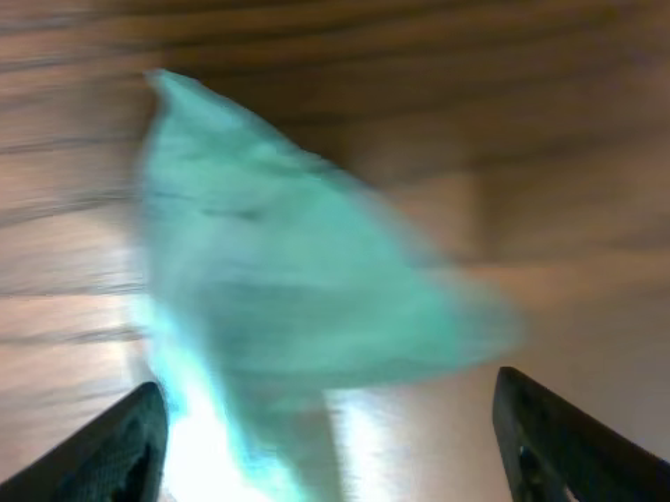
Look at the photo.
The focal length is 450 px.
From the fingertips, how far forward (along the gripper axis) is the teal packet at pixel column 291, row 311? 0.035 m ahead.
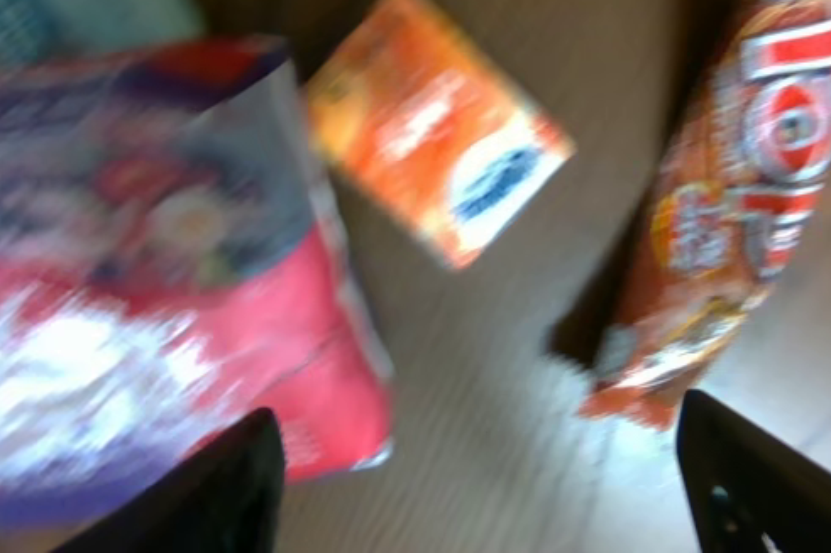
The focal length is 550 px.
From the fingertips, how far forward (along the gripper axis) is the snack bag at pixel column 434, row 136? 0.092 m ahead.
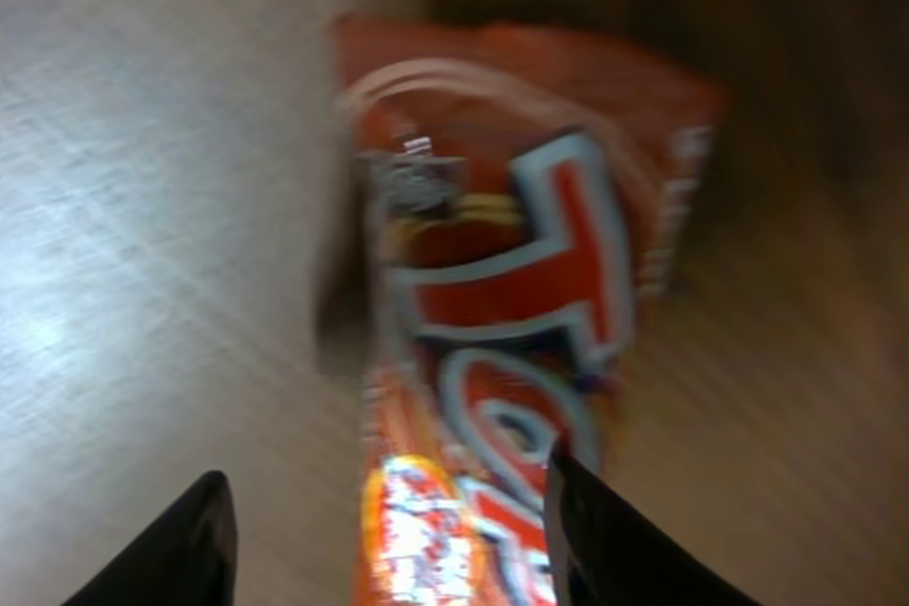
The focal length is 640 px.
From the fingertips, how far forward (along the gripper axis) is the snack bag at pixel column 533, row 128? 0.016 m ahead.
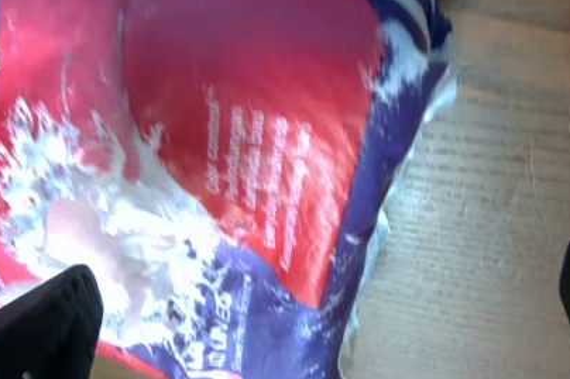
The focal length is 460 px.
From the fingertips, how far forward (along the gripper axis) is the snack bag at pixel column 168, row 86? 0.006 m ahead.
